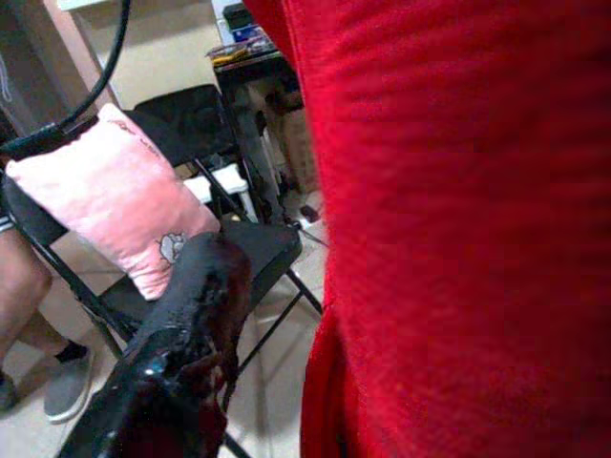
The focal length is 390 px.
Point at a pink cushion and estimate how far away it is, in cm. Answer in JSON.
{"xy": [105, 196], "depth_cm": 75.4}
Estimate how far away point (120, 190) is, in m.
0.77
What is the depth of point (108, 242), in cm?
76.1
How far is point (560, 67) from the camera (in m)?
0.06
